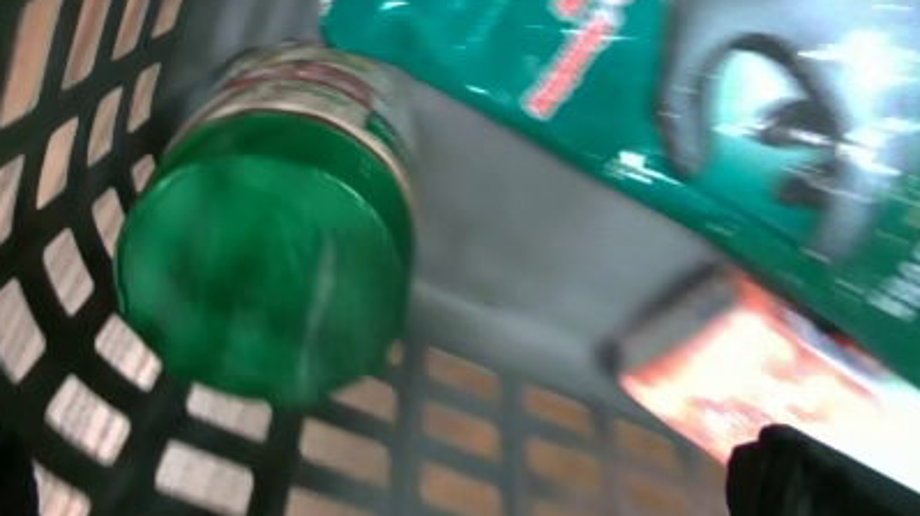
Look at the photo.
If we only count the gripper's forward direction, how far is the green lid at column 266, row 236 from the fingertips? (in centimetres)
6.6
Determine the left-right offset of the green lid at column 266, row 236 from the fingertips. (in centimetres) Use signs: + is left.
2.6
